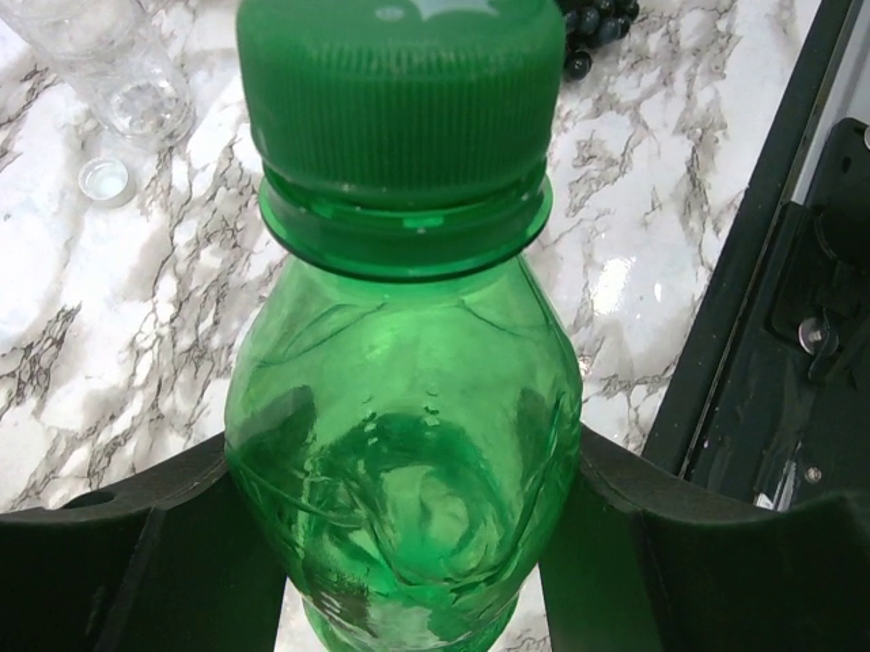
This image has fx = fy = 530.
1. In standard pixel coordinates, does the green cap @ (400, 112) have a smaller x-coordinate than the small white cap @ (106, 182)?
no
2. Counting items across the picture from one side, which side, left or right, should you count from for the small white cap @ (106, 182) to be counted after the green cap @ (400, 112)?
right
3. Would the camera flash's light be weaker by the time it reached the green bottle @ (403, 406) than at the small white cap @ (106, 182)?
no
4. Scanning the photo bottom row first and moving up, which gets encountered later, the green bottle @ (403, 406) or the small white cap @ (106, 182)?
the small white cap
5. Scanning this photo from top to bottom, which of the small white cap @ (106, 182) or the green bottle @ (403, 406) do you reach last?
the green bottle
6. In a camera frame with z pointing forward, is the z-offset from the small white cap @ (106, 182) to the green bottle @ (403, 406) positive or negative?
negative
